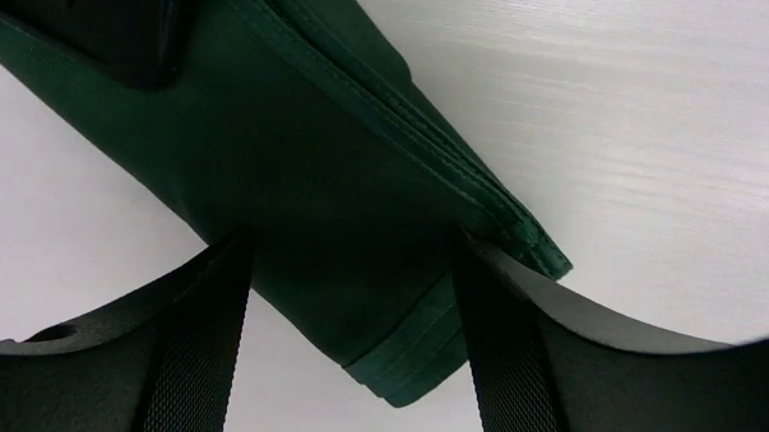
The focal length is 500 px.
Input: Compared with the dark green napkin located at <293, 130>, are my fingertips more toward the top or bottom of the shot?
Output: The fingertips are nearer the bottom of the shot than the dark green napkin located at <293, 130>.
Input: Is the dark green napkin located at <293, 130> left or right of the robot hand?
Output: Left, judging by the image.
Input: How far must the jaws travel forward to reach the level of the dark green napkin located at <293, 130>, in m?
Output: 0.019 m more.
